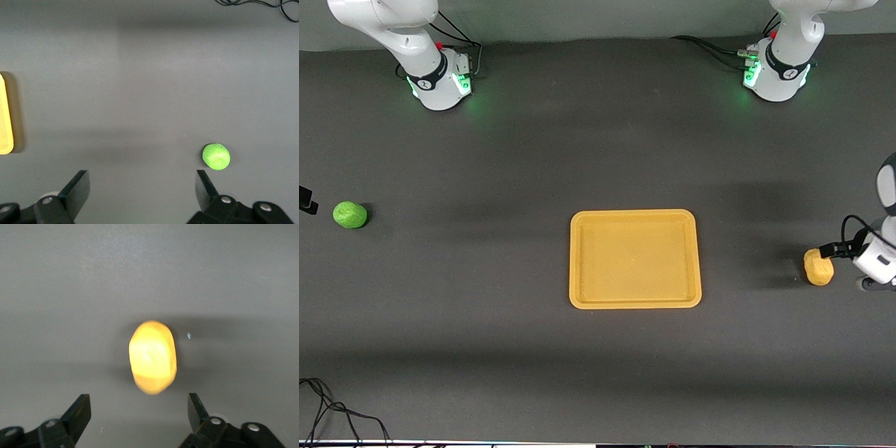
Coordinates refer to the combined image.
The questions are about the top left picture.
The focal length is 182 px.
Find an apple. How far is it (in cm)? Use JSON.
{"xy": [216, 156], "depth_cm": 50.4}
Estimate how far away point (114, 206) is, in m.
0.617
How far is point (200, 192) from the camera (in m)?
0.134
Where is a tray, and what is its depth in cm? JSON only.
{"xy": [5, 117], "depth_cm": 54.8}
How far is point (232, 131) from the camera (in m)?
0.561
